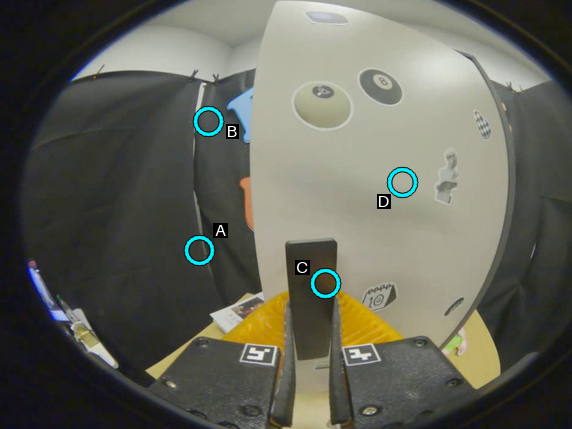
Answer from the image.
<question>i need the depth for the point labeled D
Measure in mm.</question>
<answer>132 mm.</answer>
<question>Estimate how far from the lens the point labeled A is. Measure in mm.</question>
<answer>946 mm.</answer>
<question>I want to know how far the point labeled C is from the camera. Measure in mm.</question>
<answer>113 mm.</answer>
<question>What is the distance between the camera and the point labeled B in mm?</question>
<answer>916 mm.</answer>
